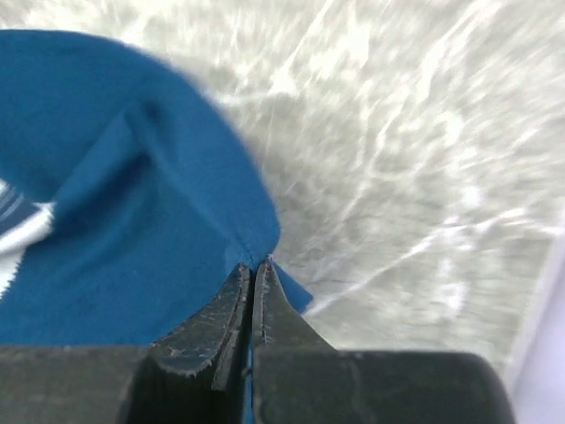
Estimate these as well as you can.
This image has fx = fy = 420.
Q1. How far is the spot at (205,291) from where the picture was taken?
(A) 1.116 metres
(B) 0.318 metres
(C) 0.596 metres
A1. (B) 0.318 metres

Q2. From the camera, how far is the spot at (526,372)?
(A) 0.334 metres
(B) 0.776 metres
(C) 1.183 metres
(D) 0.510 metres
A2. (A) 0.334 metres

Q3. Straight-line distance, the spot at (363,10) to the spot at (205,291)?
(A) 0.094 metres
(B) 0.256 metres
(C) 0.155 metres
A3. (B) 0.256 metres

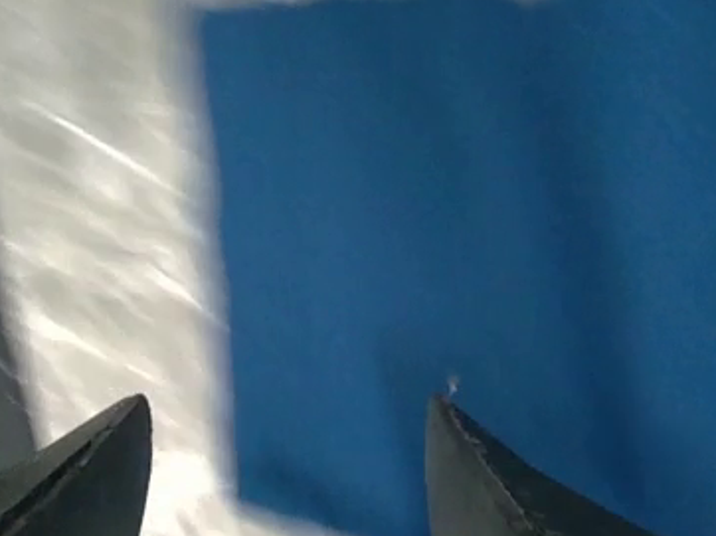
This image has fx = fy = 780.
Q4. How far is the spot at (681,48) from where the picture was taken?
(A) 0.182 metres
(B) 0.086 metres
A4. (A) 0.182 metres

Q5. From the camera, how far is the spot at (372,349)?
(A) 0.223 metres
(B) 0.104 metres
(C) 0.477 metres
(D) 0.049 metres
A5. (A) 0.223 metres

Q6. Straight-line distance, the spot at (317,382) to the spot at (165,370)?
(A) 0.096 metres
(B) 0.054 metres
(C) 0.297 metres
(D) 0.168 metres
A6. (B) 0.054 metres

